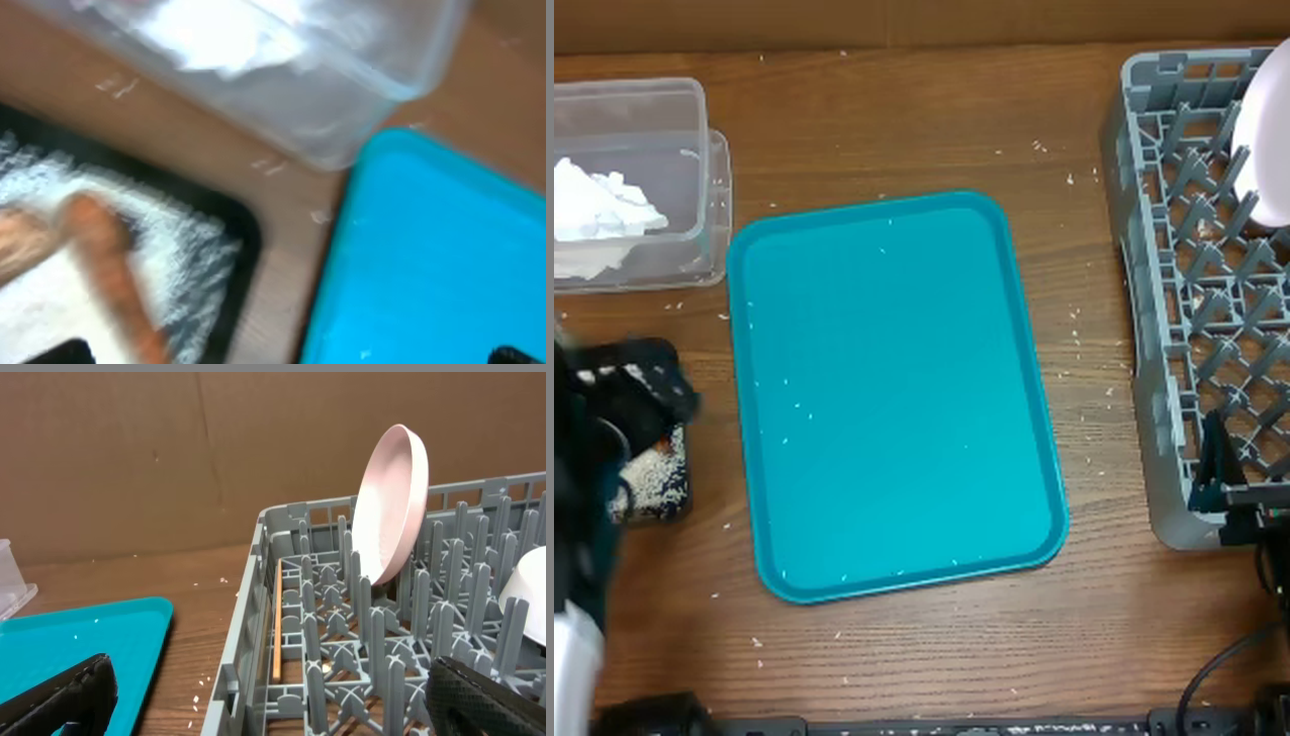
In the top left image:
How much does the wrist need to advance for the fingertips to be even with the orange carrot at x=120, y=285?
11 centimetres
How much does the wrist need to advance for the fingertips to be even with the large teal tray at x=481, y=279?
21 centimetres
How much does the wrist need to advance for the fingertips to be even with the shallow black rectangular tray at x=223, y=215?
16 centimetres
How much lateral travel brings the tool tip in line with the shallow black rectangular tray at x=223, y=215?
Left by 4 centimetres
Is the orange carrot at x=120, y=285 leftward or rightward of the gripper?
Left
Align with the large teal tray at x=481, y=279: left or right?
Right
